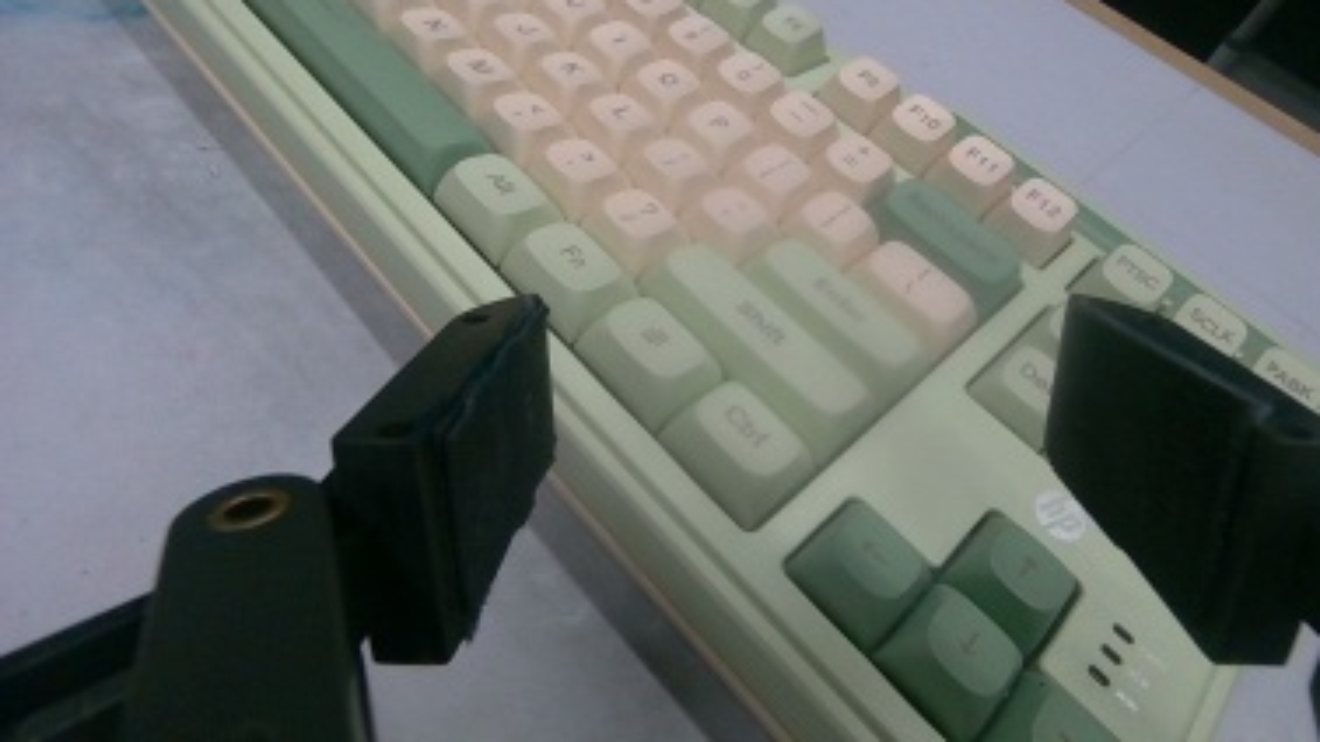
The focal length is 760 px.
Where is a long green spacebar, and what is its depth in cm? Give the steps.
Location: (400, 106)
Edges: (303, 62), (352, 12)
Size in the image = sqrt((352 - 303)^2 + (62 - 12)^2) = 70 px
Real size: about 1.6 cm
Distance = focal length * real size / size in the image = 760 * 1.6 / 70 = 17.4 cm
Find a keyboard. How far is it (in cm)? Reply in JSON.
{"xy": [558, 106], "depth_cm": 17.8}
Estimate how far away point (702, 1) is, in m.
0.22
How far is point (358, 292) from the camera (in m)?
0.16
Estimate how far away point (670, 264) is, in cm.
14.9
